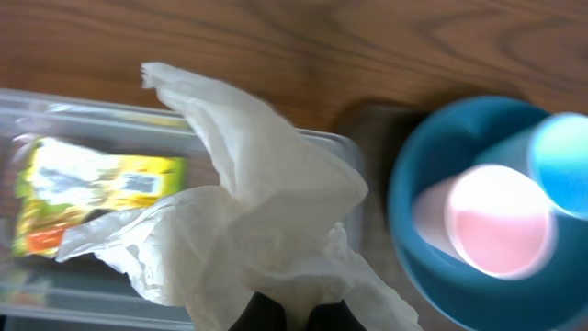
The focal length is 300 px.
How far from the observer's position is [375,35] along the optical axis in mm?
322

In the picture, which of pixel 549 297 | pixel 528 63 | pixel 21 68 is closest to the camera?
pixel 549 297

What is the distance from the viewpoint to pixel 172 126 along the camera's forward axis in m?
0.289

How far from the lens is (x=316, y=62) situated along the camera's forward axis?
12.35 inches

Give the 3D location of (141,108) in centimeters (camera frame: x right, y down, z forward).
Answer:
(-15.3, -5.7, 29.2)

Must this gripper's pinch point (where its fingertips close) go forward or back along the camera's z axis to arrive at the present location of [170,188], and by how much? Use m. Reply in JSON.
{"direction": "forward", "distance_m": 0.172}

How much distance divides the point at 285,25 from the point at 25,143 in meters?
0.282

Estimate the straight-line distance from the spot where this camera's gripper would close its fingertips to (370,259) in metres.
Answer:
0.211

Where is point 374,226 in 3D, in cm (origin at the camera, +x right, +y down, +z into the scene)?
(7.6, 5.9, 29.1)

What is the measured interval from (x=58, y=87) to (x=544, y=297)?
0.494 meters

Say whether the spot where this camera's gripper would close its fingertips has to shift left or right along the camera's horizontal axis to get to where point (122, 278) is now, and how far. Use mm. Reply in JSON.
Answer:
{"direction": "left", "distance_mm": 156}

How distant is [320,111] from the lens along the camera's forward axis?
0.305 m

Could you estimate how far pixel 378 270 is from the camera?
0.285 m

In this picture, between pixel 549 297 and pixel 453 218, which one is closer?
pixel 453 218

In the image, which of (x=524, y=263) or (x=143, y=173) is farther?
(x=143, y=173)

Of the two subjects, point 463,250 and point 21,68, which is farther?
point 21,68

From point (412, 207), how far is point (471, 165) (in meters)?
0.082

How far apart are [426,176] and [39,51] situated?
407mm

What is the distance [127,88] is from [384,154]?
26.7 cm

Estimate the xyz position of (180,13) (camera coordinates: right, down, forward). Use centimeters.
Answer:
(-12.3, -16.2, 31.4)

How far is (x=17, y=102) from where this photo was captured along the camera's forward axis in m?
0.288

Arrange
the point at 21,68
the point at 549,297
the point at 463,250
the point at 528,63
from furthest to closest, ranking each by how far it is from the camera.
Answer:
the point at 528,63, the point at 21,68, the point at 549,297, the point at 463,250

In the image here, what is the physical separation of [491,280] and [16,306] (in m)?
0.435

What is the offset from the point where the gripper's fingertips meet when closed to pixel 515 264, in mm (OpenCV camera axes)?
(155, 35, 112)

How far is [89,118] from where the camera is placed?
28.9 centimetres

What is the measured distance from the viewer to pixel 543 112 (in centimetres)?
26.3

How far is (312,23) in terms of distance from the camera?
0.320 m
